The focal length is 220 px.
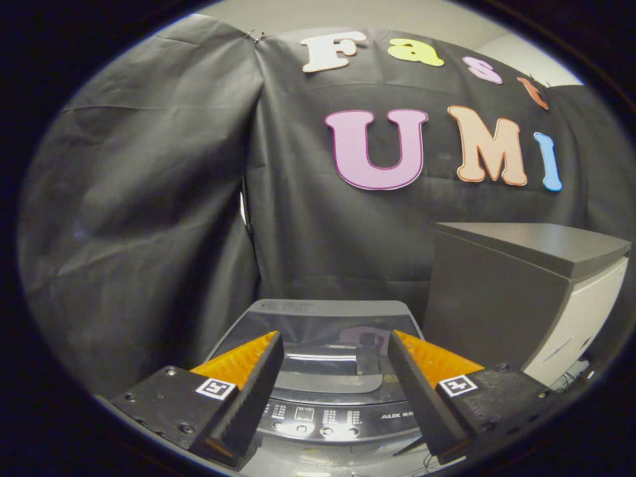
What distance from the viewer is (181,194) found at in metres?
0.41

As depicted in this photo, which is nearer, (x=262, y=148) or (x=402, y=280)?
(x=262, y=148)

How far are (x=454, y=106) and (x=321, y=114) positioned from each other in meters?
0.43

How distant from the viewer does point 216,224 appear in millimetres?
521

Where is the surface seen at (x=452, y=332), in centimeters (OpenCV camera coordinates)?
(21.6, 17.6, 27.4)

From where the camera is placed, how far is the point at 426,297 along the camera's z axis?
2.061 feet

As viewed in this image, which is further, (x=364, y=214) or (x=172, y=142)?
(x=364, y=214)

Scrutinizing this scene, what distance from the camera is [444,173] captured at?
529mm

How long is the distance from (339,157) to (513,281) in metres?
0.58

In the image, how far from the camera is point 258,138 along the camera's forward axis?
0.56 m

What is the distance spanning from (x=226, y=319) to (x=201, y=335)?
0.310ft

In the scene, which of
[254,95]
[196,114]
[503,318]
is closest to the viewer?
[503,318]

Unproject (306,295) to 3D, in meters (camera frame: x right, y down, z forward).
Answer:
(-0.041, 0.218, 0.702)

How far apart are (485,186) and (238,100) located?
0.81 meters

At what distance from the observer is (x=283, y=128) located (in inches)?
23.83

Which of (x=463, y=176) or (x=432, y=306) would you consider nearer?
(x=432, y=306)

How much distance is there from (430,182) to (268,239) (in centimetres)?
50.4

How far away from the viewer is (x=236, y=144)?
20.71 inches

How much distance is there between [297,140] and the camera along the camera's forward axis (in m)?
0.62

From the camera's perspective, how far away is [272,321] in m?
0.40

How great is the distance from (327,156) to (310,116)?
174 mm

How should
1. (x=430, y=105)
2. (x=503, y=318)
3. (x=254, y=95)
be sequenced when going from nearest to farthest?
(x=503, y=318), (x=430, y=105), (x=254, y=95)

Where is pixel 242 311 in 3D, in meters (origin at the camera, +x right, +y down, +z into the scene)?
(-0.220, 0.236, 0.564)
